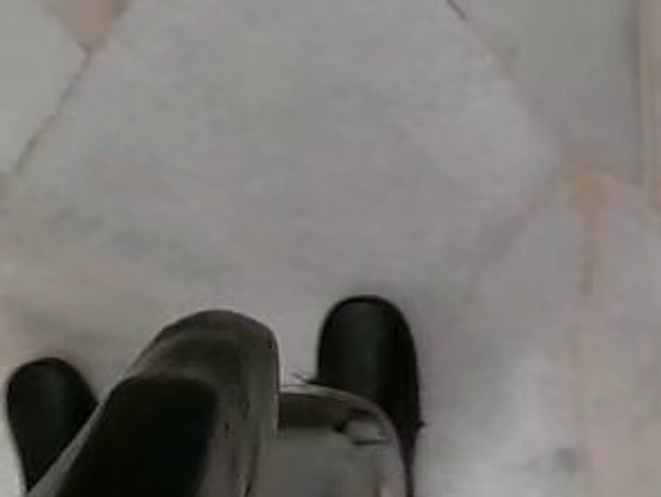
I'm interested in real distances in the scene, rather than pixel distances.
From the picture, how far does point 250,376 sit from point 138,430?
19 millimetres

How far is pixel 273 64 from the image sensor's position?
645 mm

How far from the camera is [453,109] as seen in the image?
62.4 cm

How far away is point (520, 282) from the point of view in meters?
0.62

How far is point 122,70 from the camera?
0.66 m

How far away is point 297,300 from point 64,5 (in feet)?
0.89

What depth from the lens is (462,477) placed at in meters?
0.64

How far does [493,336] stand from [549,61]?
7.49 inches

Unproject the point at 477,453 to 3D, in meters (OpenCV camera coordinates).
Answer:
(0.103, 0.142, 0.632)

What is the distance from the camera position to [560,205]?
614 mm

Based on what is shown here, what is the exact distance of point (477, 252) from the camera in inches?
24.61

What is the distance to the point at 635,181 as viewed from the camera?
1.984ft

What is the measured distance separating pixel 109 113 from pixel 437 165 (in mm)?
239

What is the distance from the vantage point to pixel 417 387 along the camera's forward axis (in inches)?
24.91

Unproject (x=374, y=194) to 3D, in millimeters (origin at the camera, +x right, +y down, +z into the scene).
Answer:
(31, -37, 636)

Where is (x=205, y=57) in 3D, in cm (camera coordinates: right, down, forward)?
(-8.7, -13.5, 65.3)

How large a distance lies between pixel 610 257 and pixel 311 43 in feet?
0.83

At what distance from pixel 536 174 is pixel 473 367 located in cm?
14.0
